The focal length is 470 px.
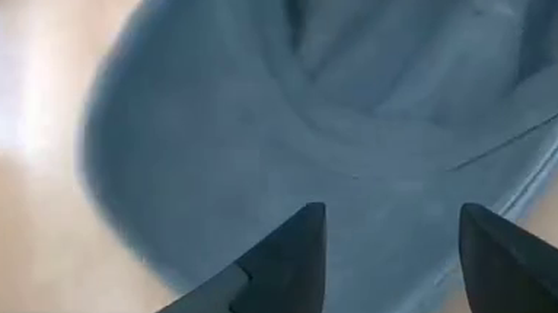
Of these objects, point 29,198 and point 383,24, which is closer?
point 383,24

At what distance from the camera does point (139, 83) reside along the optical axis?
201mm

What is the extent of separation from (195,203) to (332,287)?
2.75 inches

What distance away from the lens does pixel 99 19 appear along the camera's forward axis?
0.291 meters

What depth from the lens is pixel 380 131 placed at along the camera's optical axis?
181 mm

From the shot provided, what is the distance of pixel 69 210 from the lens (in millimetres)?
245

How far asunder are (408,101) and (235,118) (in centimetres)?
7.5

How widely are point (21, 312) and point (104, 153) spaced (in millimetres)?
93

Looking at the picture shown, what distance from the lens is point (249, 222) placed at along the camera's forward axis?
0.194m

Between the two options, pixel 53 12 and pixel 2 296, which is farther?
pixel 53 12

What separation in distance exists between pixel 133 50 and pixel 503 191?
151 mm

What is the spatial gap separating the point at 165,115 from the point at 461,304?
139mm

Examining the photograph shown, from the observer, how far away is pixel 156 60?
7.98 inches

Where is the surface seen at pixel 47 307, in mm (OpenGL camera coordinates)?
(-102, -68, -228)

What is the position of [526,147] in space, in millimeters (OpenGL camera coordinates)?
(85, 3, -152)

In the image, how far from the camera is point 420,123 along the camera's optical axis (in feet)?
0.577

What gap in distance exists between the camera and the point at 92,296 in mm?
223

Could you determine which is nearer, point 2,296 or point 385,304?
point 385,304

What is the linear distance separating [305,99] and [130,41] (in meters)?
0.073

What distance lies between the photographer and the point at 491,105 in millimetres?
166

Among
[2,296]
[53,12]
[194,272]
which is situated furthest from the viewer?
[53,12]

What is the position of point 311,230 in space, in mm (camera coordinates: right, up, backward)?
(6, -14, -88)

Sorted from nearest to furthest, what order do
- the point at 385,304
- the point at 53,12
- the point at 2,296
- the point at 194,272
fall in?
the point at 385,304 < the point at 194,272 < the point at 2,296 < the point at 53,12
